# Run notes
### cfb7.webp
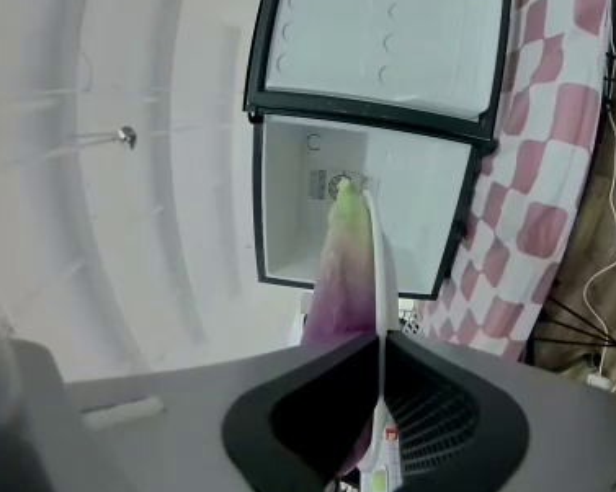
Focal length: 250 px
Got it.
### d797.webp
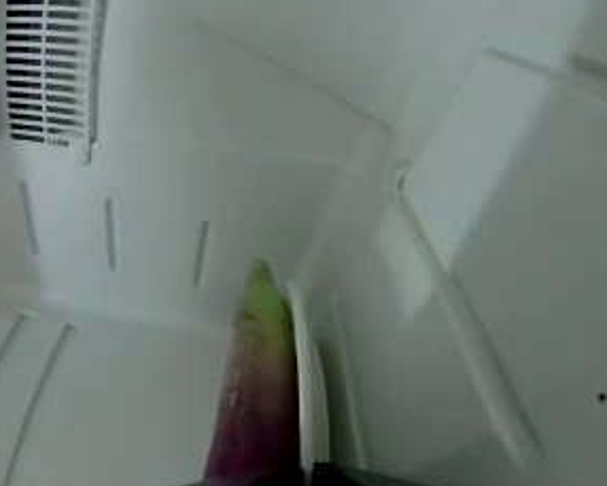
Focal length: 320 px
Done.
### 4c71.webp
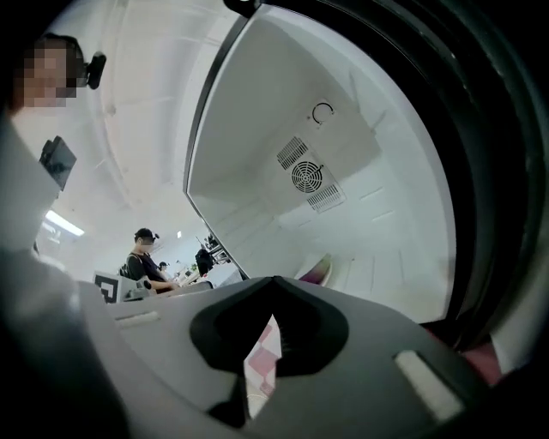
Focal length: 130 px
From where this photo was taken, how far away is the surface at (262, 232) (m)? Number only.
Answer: 0.400
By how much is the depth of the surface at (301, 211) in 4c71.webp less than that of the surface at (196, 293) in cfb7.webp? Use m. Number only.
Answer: 3.846
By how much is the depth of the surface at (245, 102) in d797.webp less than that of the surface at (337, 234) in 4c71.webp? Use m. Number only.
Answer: 0.198
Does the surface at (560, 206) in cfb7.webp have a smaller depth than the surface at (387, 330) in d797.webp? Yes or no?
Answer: no
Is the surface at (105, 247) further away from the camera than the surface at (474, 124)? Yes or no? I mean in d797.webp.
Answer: yes
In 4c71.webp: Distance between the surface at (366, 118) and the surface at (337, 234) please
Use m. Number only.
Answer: 0.295
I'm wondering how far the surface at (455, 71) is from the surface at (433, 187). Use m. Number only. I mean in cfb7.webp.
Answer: 0.339
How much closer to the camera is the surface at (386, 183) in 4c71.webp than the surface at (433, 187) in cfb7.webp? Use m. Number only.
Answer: 0.370
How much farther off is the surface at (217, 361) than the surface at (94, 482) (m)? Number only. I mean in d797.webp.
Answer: 0.093
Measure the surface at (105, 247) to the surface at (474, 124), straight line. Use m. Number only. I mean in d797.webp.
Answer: 0.213
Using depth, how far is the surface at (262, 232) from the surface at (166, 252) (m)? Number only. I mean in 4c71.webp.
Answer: 4.388
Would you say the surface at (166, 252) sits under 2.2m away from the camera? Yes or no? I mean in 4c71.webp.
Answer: no
